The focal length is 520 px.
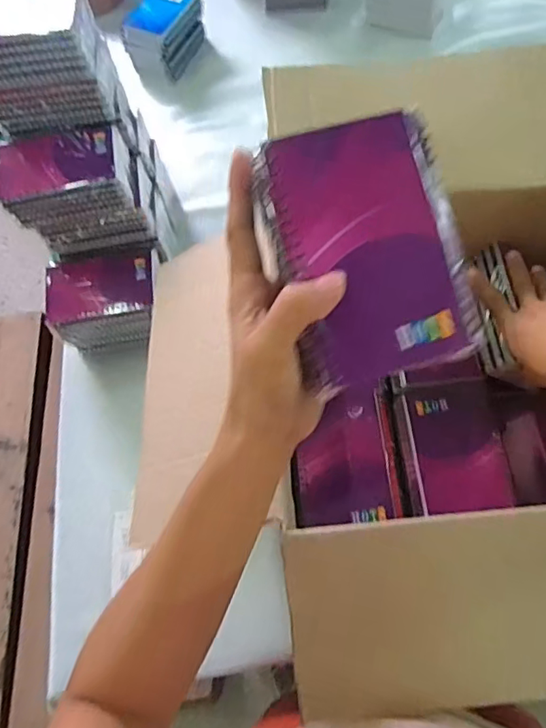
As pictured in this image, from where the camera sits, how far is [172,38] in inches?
38.73

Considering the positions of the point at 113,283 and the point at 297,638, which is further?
the point at 113,283

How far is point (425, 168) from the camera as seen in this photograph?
0.26 metres

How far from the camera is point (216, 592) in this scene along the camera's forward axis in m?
0.33

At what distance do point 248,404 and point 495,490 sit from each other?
0.29 meters

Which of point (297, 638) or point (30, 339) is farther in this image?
point (30, 339)

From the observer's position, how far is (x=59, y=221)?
0.66 meters

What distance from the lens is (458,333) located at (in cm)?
26.0

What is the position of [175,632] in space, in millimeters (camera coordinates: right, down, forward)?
(-56, 157, 319)

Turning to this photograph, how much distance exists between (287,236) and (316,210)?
2.0 centimetres

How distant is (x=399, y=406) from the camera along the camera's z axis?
19.77 inches

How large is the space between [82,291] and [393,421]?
0.45m

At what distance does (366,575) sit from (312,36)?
3.732 feet

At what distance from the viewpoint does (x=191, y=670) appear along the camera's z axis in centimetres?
34.2

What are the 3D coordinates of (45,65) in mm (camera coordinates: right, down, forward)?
(-241, -321, 572)

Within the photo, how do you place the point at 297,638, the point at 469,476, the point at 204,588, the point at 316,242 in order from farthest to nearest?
1. the point at 469,476
2. the point at 297,638
3. the point at 204,588
4. the point at 316,242

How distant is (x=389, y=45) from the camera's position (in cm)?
105.9

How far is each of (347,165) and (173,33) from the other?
91.2 centimetres

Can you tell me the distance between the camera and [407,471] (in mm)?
473

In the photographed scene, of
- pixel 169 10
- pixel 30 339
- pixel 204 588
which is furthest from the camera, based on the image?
pixel 30 339

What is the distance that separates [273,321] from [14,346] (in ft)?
5.35

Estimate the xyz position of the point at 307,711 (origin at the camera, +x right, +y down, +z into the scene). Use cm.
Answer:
(2.4, 23.2, 35.8)

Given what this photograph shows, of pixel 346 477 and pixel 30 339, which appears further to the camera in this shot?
pixel 30 339
